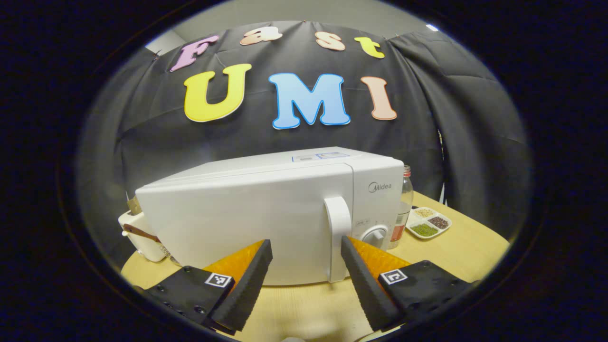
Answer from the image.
Question: What's the camera's distance to the microwave oven located at (266, 213) (centimetres)? Round it. Leave out the unit.
Answer: 16

Question: Range to the surface at (372, 264) (centimetres)? Round it. Leave out the unit.
Answer: 9

Question: Checking: how far is the vertical door handle located at (338, 237) from my camera right now (centimetres)? Round it. Leave out the unit.
Answer: 15

Question: What's the z-distance of the surface at (415, 241) from the camera (centimetres)? Round it. Leave out the unit.
Answer: 31

Question: So how far is the vertical door handle located at (338, 237) from the microwave oven located at (266, 213) (centimetres)? Round it. Leave out the unit.
Answer: 9

Question: closest to cam between the surface at (320, 113) and the surface at (283, 239)?
Answer: surface at (283, 239)

Question: Is the surface at (349, 136) at less than 90 centimeters from the camera? True or false?
Answer: True

